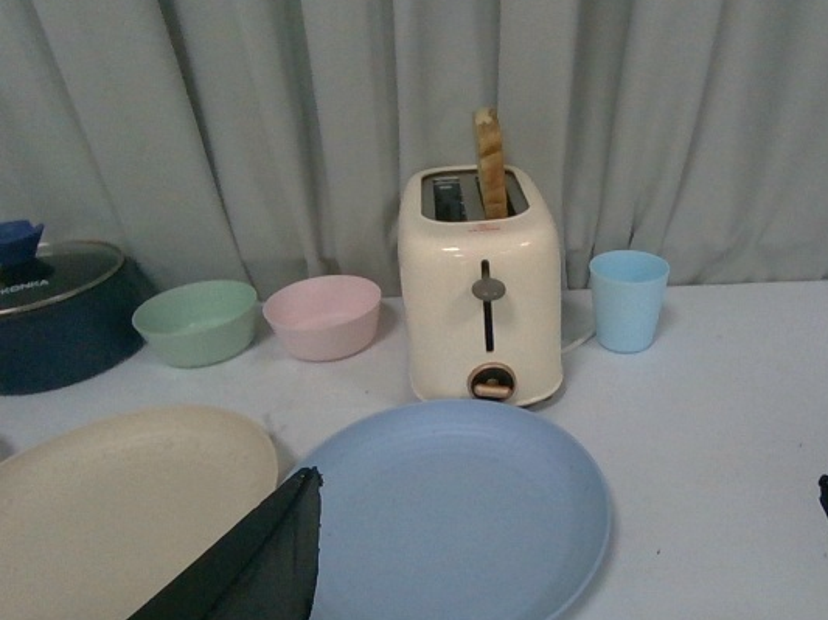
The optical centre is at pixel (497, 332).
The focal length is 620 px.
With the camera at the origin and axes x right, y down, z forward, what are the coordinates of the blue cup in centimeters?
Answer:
13.2, -6.4, 63.3
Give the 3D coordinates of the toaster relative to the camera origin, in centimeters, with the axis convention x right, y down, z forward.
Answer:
-1.1, -3.9, 45.8
